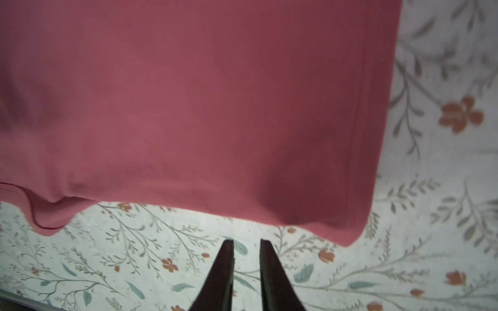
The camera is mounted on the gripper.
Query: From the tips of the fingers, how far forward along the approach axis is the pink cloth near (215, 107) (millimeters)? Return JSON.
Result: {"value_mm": 52}
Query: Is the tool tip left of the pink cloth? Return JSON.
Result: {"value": false}
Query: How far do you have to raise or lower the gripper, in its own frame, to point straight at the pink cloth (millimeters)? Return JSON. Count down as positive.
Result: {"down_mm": -60}
